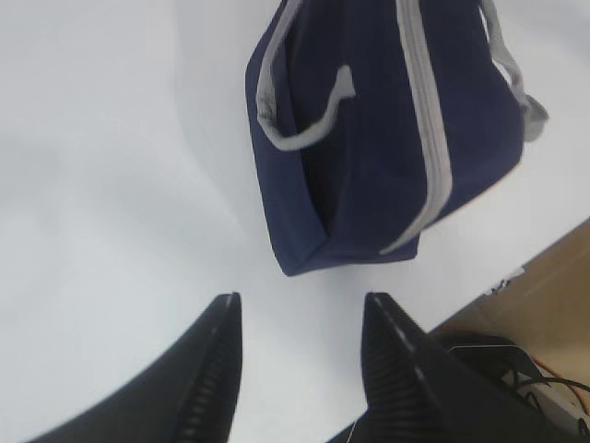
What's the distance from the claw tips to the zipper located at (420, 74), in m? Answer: My estimate: 0.186 m.
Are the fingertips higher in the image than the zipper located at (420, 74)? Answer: No.
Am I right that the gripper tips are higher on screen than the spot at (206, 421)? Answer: Yes.
